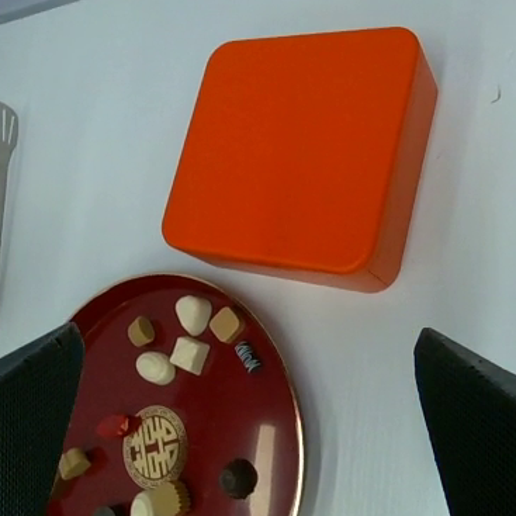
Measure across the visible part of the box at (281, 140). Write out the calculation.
Actual size ≈ 18.9 cm
Edge pixels: (192, 121), (420, 170)
Apparent size = √((420 − 192)² + (170 − 121)²) = 233 px
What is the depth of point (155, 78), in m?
0.591
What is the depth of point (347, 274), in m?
0.364
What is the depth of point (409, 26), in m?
0.455
